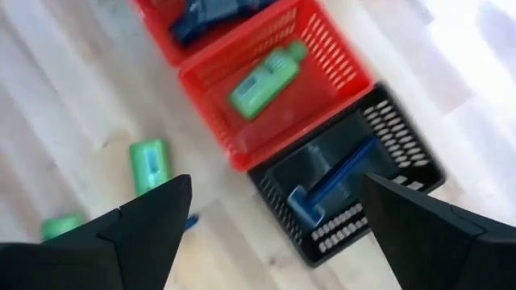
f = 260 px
What's the overall length of the green bottle seen at (x=272, y=75)? [inches] Roughly is fine. Format: JSON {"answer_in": 4}
0.9 inches wide hole, the green bottle seen at (x=272, y=75) pass or not
Format: JSON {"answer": false}
Give me the depth of the green bottle seen at (x=272, y=75). [inches] Roughly is fine. Format: JSON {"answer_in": 11}
